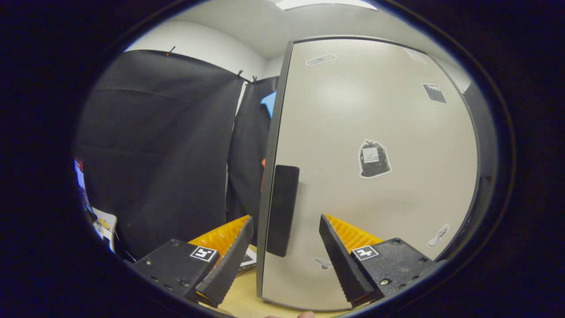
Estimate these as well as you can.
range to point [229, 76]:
0.857 meters
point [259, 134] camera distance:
0.883 meters
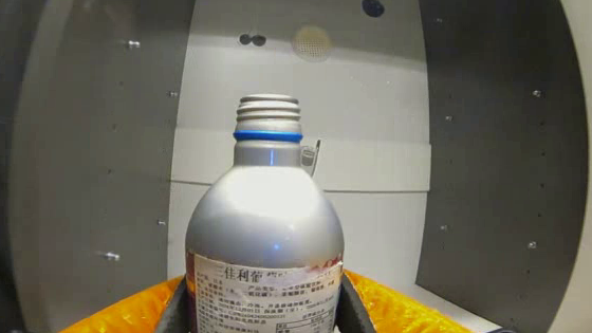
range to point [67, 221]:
0.136 meters
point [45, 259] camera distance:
0.113 meters
